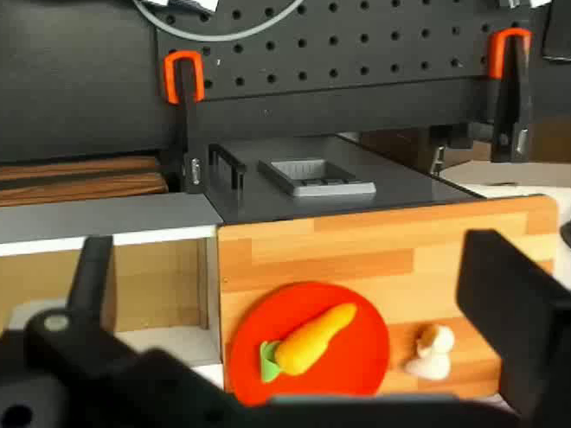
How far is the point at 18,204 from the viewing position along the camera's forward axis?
83.9 centimetres

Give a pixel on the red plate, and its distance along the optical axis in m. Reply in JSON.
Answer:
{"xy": [356, 356], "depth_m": 0.780}

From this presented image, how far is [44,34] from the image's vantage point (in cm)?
55.4

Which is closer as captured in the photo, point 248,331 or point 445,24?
point 445,24

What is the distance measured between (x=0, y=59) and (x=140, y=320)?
0.376 metres

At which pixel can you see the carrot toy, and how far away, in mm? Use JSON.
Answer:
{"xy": [317, 339], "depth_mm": 747}

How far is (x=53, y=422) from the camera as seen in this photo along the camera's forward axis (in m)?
0.111

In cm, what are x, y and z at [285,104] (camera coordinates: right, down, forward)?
(-0.1, -10.7, 62.1)

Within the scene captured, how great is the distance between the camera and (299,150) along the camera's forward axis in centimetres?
109.5

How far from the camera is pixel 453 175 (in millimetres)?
1086

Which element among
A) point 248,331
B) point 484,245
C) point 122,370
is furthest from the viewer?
point 248,331

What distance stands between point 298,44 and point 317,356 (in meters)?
0.357

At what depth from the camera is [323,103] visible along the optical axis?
631mm

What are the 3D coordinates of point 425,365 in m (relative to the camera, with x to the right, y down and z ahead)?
(0.163, 0.181, 0.805)

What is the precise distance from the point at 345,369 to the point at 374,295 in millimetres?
95

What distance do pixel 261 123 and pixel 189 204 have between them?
0.705 feet

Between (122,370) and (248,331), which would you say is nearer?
(122,370)

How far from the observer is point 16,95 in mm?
562

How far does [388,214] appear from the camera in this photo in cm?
75.5
